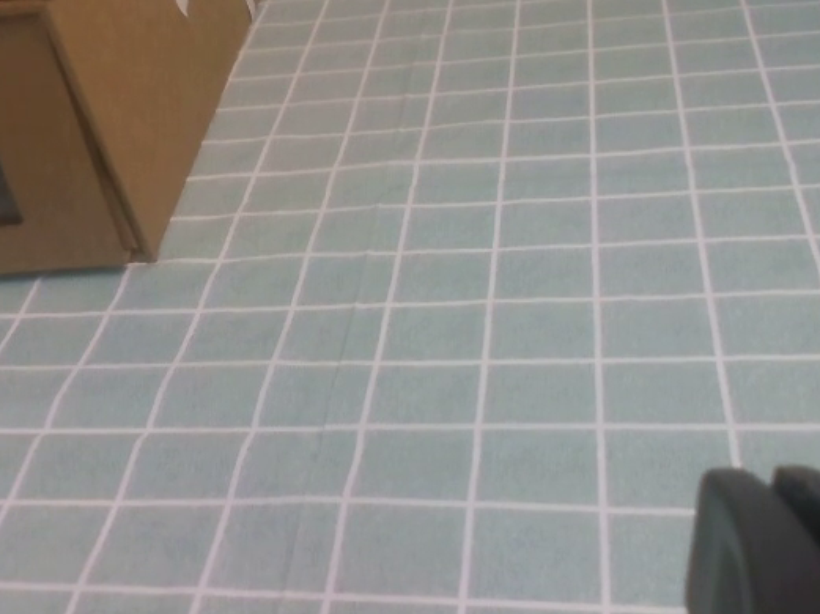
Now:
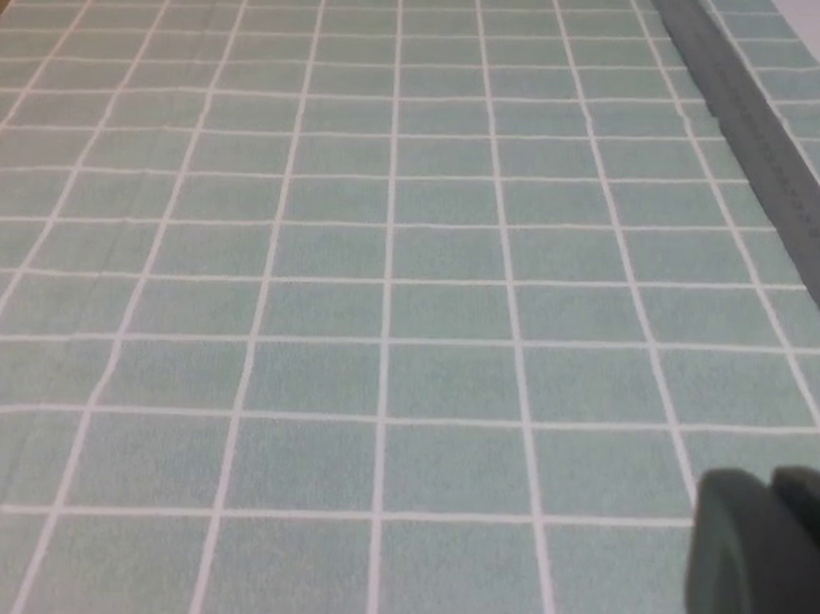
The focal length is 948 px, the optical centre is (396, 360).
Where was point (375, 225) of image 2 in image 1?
[582, 300]
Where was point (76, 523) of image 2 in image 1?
[345, 610]
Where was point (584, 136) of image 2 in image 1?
[788, 185]
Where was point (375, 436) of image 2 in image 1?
[598, 527]
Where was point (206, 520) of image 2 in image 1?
[454, 609]
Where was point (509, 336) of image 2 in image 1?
[721, 418]
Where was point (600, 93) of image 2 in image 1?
[802, 134]
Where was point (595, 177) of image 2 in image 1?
[802, 233]
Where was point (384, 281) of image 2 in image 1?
[595, 360]
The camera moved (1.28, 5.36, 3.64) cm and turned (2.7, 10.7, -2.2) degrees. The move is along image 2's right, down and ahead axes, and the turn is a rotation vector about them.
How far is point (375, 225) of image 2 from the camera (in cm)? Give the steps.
Same point in image 1: (582, 300)
Lens distortion: small
With the camera's turn undone = (582, 300) rotated by (-2.7, -10.7, 2.2) degrees = (404, 349)
Shift in y = 349 - 225 = 124 px
Pixels from centre = 349 - 360 = -11 px
Depth = (focal length * move down - pixels from centre * move ahead) / shift = (948 * 5.36 - (-11) * 3.64) / 124 = (5081.28 - (-40.04)) / 124 = 5121.32 / 124 = 41.3 cm
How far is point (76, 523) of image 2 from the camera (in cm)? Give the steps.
Same point in image 1: (345, 610)
Lens distortion: small
With the camera's turn undone = (345, 610) rotated by (-2.7, -10.7, 2.2) degrees = (150, 661)
Shift in y = 661 - 523 = 138 px
Pixels from centre = 661 - 360 = 301 px
Depth = (focal length * move down - pixels from centre * move ahead) / shift = (948 * 5.36 - 301 * 3.64) / 138 = (5081.28 - 1095.64) / 138 = 3985.64 / 138 = 28.9 cm
